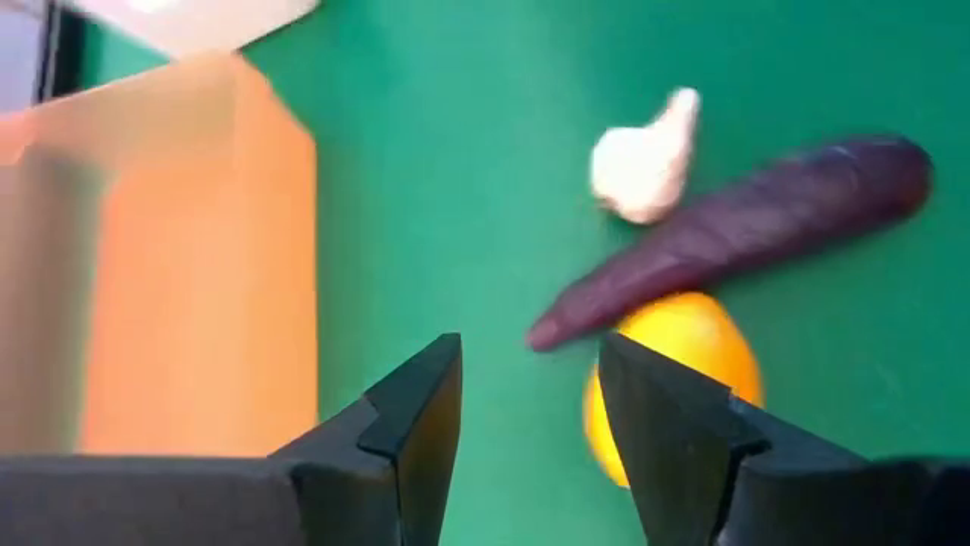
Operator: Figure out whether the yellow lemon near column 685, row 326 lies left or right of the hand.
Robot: right
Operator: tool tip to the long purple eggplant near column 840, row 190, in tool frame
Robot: right: 11.2 cm / up: 2.6 cm / forward: 7.4 cm
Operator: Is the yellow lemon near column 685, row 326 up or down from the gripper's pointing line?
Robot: down
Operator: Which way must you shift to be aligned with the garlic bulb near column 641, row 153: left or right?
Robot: right
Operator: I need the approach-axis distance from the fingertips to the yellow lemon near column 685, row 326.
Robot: 6.3 cm
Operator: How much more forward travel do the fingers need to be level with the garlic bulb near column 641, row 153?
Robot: 10.6 cm
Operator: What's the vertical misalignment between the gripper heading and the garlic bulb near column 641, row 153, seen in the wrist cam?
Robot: up: 3.5 cm
